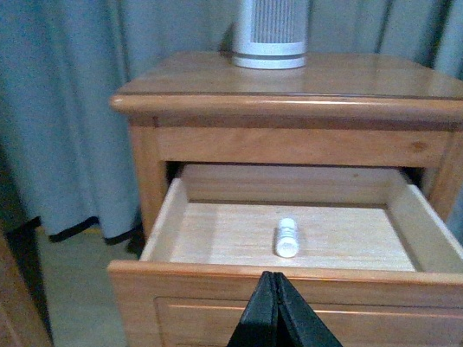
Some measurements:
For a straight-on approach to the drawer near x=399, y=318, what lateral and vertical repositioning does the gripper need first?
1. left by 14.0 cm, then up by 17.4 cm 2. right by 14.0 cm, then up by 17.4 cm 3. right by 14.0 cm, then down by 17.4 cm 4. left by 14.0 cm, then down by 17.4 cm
3
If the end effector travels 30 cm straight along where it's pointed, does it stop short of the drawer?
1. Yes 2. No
2
